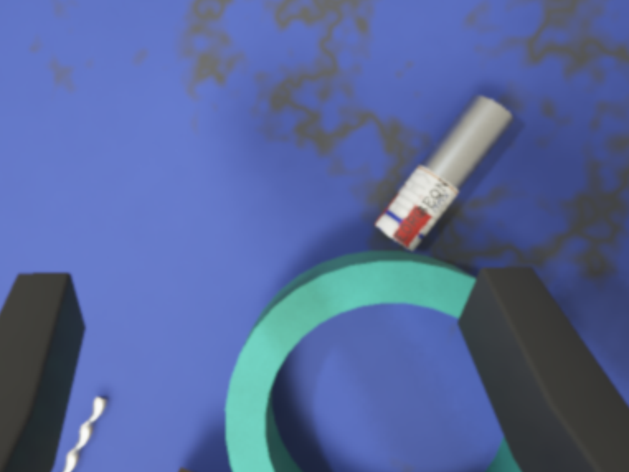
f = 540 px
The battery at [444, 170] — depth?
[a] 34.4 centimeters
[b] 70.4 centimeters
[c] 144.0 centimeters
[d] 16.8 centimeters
d
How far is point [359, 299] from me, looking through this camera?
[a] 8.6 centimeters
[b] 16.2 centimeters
b
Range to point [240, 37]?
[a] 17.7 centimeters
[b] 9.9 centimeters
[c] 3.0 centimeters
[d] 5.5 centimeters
a
